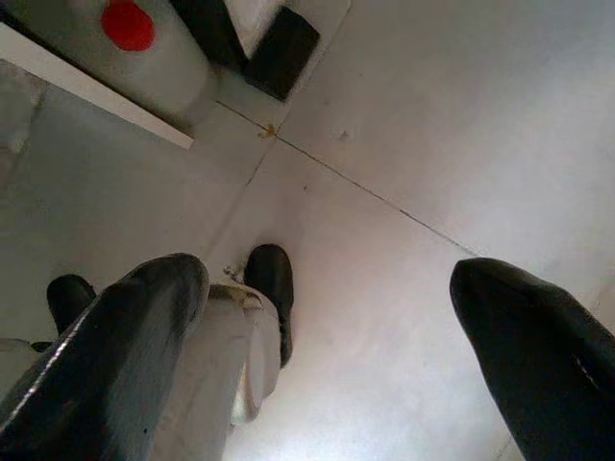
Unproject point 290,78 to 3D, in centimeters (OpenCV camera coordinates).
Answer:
(-2.7, -22.8, 59.5)

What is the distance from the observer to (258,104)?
0.61m

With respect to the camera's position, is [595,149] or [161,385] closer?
[161,385]

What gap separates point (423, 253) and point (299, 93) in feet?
1.04

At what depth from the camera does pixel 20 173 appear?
2.058 feet

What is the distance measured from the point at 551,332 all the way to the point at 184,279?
0.07m

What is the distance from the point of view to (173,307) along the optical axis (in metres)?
0.08

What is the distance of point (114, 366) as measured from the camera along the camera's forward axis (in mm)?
60

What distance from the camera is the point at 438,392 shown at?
0.63m

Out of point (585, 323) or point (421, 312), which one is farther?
point (421, 312)

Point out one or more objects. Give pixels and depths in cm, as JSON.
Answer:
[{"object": "red cap", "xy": [129, 24], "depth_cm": 37.8}]

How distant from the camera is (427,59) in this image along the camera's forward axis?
594 millimetres

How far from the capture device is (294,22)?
56.7cm

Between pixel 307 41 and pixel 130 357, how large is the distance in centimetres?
60.5

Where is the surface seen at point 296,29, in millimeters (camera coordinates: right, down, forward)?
(-17, -292, 570)

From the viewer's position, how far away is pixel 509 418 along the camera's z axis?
8.0 centimetres

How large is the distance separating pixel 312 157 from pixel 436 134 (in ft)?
0.64
